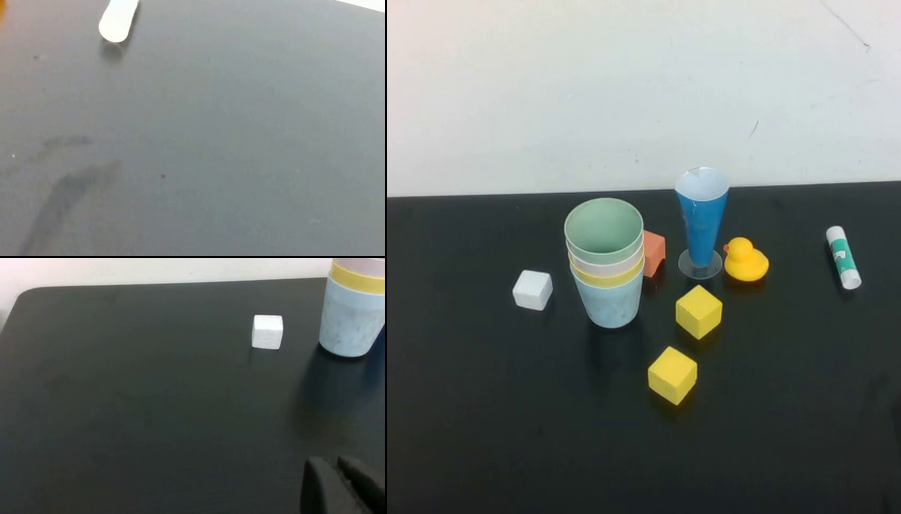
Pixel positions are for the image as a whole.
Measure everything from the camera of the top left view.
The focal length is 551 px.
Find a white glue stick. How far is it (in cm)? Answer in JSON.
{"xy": [122, 5], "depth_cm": 44.1}
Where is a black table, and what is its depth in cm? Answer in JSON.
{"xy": [271, 172], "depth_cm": 35.2}
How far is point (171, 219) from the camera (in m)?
0.300
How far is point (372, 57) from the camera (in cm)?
52.0
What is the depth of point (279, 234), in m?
0.312
